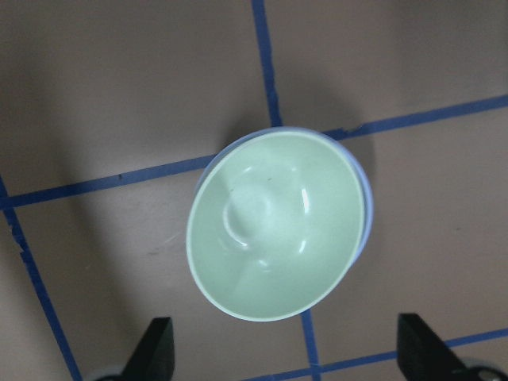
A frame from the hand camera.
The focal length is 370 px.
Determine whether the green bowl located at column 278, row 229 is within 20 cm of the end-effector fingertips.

yes

